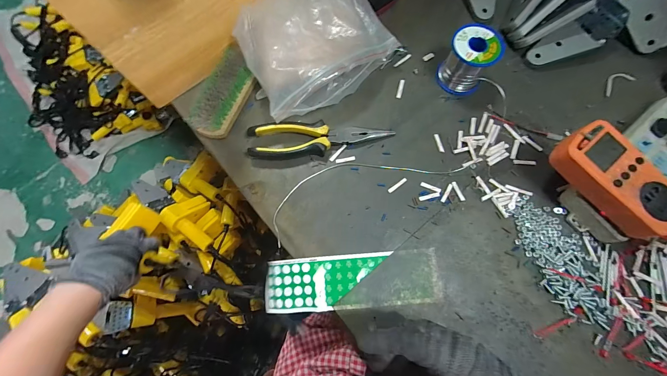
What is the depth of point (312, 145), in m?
0.365
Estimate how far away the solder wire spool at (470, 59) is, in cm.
39.4
